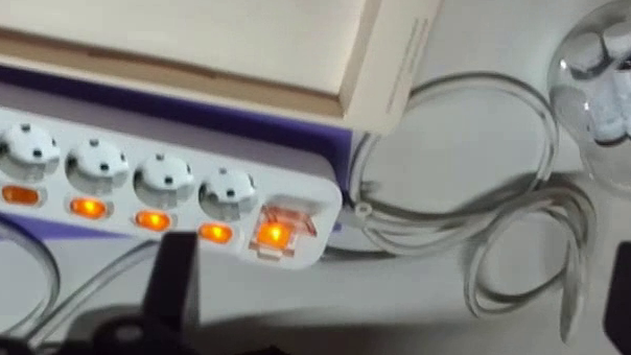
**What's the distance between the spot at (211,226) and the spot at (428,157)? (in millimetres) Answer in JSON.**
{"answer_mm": 167}

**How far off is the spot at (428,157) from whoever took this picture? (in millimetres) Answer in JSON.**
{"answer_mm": 565}

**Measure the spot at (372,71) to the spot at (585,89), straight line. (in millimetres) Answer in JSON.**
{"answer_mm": 150}

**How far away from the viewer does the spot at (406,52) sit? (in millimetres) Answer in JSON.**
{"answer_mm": 488}

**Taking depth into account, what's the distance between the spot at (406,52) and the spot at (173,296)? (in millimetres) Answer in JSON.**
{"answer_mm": 382}

